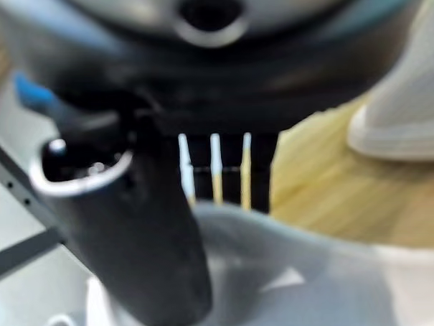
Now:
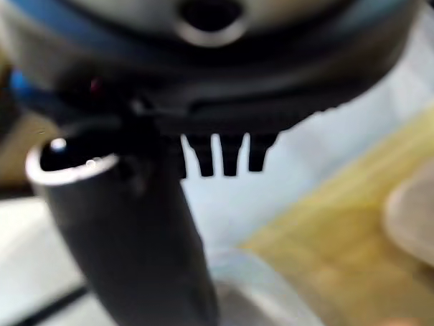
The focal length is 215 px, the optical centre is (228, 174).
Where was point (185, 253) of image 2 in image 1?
on the gripper
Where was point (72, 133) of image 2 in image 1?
on the gripper
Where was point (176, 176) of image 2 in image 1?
on the gripper
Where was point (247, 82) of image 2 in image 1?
on the gripper
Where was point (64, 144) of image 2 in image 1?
on the gripper
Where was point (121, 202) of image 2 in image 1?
on the gripper
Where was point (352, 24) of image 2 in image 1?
on the gripper
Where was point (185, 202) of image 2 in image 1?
on the gripper
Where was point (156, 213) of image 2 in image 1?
on the gripper
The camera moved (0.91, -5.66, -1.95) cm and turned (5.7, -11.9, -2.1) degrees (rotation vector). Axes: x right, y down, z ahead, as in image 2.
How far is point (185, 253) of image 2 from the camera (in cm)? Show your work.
Match in image 1: it moves with the camera, so can't triangulate
Estimated depth ≈ 6.5 cm
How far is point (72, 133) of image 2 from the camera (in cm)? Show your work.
Match in image 1: it moves with the camera, so can't triangulate
Estimated depth ≈ 5.0 cm
